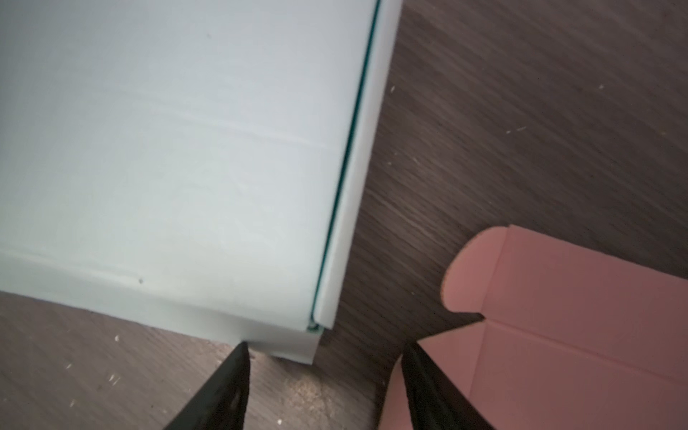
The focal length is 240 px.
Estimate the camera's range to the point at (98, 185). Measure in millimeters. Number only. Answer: 72
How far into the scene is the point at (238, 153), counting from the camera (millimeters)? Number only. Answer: 72
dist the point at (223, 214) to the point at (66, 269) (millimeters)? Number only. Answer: 50
